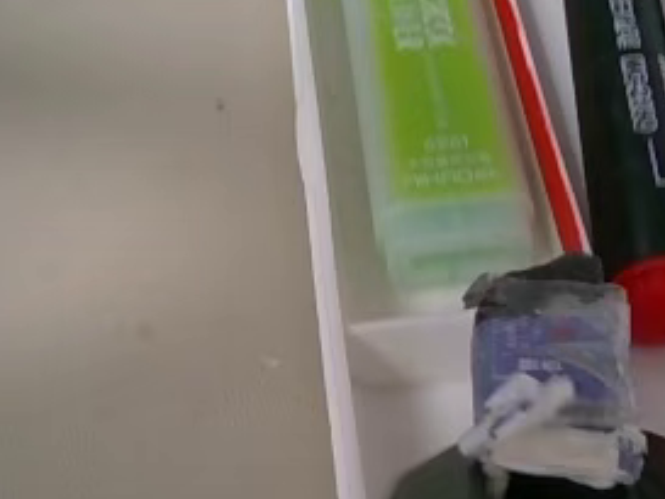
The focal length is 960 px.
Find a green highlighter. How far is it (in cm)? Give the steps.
Location: (442, 144)
Edge pixels: (350, 55), (495, 33)
Apparent size = √((495 − 350)² + (55 − 33)²) = 147 px
Real size ≈ 2.5 cm
Depth = focal length × real size / apparent size = 960 × 2.5 / 147 = 16.3 cm
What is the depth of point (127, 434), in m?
0.150
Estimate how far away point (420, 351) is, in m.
0.147
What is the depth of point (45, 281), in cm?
16.4
